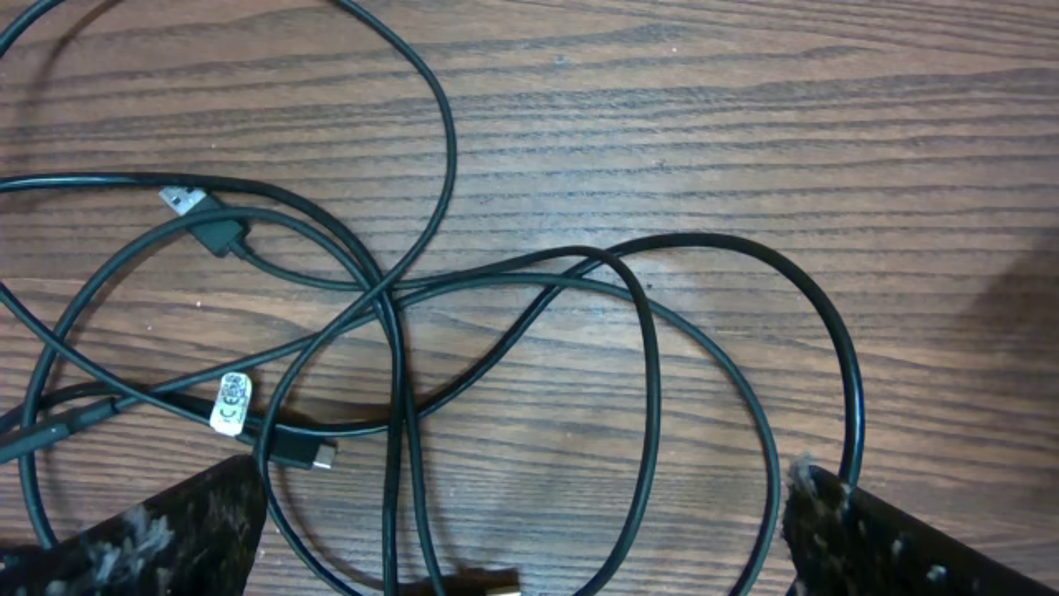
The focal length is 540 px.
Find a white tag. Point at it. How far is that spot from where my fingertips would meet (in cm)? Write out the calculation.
Where the fingertips would meet: at (525, 489), depth ≈ 9.5 cm
White tag: at (232, 403), depth ≈ 18.4 cm
Ahead = object depth - fingertip depth = 18.4 - 9.5 = 8.9 cm
Right of the fingertips ≈ -10.2 cm
Down from the fingertips ≈ 0.2 cm
Straight-line distance = √(ahead² + right² + down²) = √(8.9² + (-10.2)² + 0.2²) = 13.5 cm
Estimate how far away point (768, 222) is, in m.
0.21
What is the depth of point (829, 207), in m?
0.21
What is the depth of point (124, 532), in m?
0.07
